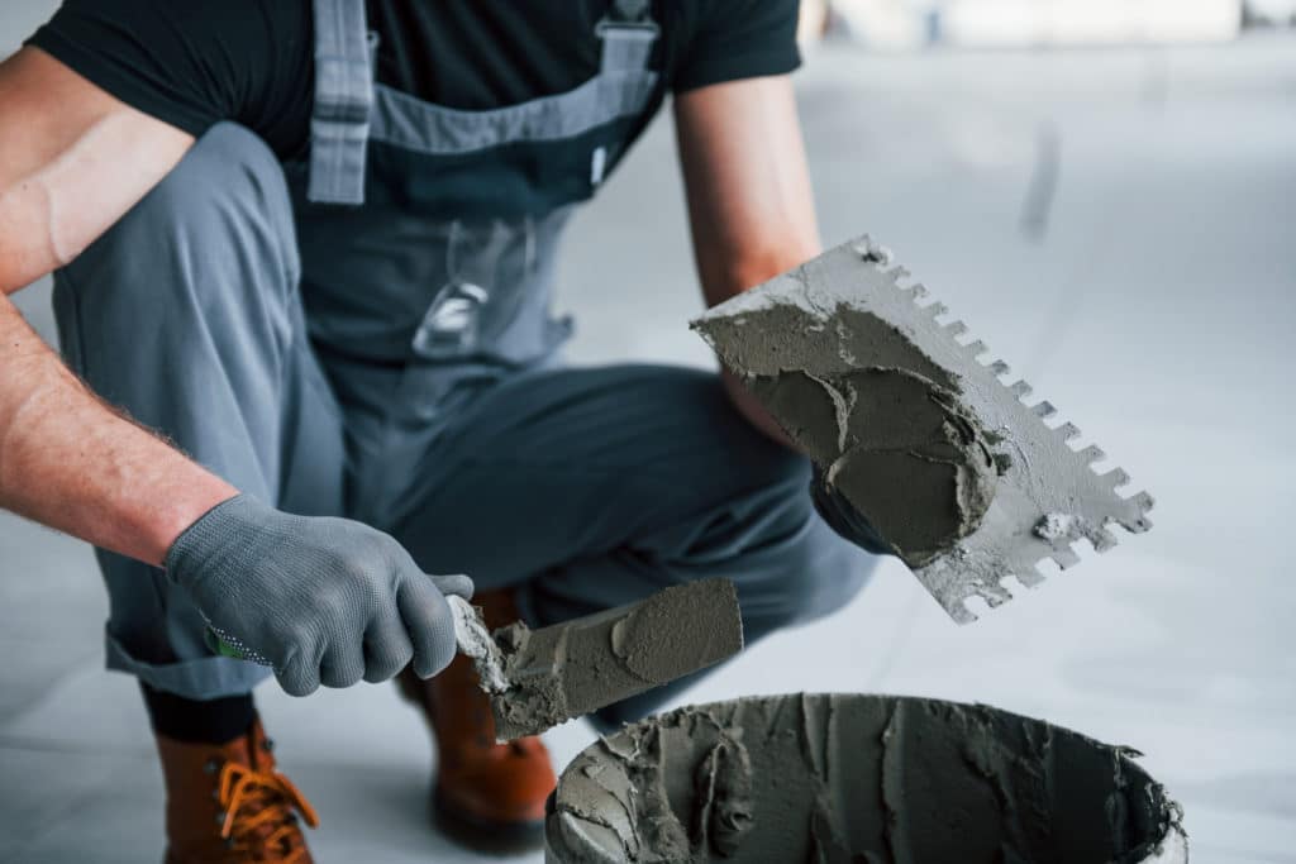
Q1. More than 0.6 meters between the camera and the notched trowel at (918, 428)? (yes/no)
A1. yes

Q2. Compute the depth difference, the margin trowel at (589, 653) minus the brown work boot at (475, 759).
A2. Just about -0.39 meters.

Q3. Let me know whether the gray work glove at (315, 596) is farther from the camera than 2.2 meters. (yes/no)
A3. no

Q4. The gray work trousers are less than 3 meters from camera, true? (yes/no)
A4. yes

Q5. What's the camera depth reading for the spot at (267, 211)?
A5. About 1.45 meters.

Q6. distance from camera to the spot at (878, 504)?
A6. 1.27 meters, roughly.

